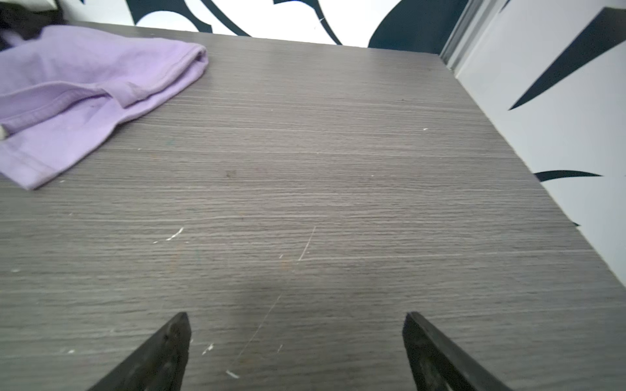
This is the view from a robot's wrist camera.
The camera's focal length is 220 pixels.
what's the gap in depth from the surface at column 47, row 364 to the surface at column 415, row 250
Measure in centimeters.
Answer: 5.6 centimetres.
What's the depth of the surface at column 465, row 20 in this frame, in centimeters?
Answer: 35.5 centimetres.
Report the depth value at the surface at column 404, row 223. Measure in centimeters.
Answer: 17.8 centimetres.
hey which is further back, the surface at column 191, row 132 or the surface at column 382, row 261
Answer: The surface at column 191, row 132.
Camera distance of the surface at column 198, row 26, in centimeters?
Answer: 35.1 centimetres.
